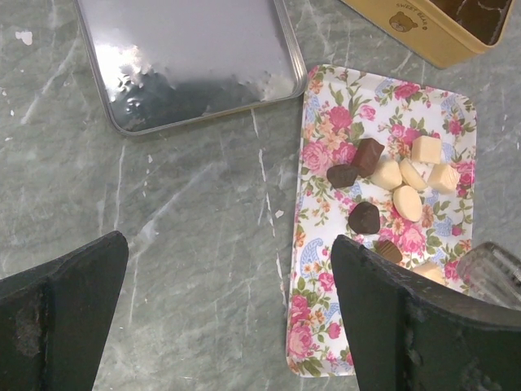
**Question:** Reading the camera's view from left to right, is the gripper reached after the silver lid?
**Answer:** Yes

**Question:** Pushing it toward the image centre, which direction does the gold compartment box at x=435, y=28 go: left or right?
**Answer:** Left

